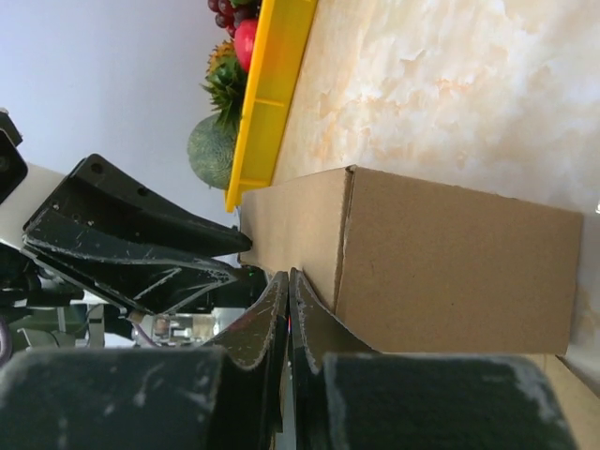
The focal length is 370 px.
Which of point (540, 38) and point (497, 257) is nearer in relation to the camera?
point (497, 257)

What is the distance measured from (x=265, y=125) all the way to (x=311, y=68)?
0.103 metres

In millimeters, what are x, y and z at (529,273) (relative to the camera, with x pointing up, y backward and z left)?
(-16, -125, -79)

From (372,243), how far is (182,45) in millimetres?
672

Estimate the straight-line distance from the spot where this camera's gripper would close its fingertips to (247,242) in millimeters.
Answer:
102

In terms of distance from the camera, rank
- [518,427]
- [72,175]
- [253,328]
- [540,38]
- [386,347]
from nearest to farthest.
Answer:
[518,427]
[253,328]
[386,347]
[540,38]
[72,175]

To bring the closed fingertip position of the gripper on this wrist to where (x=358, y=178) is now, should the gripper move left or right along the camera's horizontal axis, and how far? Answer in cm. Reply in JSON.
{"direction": "right", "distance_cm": 2.1}

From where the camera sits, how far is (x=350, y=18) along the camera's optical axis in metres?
0.330

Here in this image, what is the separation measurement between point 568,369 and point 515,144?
90mm

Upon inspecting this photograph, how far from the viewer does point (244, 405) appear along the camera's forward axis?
41mm

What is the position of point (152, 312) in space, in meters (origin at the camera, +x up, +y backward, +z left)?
(-0.058, -0.251, 0.101)

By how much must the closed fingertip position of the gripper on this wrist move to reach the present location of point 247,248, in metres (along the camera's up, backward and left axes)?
(0.006, -0.098, 0.032)

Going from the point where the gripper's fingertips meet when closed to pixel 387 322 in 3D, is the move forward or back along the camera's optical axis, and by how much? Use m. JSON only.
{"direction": "back", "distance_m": 0.036}

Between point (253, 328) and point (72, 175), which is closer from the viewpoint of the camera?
point (253, 328)

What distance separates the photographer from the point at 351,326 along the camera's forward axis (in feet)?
0.361

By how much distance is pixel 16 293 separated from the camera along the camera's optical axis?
0.317 meters

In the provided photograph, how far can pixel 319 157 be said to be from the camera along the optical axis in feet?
1.247

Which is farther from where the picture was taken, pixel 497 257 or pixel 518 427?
pixel 497 257

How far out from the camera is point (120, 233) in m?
0.247

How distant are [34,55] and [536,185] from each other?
75.9cm

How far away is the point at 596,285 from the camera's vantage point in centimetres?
12.2

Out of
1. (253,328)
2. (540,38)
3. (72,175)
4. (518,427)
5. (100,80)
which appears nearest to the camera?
(518,427)

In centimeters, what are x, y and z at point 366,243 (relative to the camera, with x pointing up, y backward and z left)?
(-0.5, -11.0, -2.0)

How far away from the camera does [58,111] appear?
2.156 feet

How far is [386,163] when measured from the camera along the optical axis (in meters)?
0.254

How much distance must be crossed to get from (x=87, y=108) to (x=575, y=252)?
2.497ft

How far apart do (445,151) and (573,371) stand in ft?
0.384
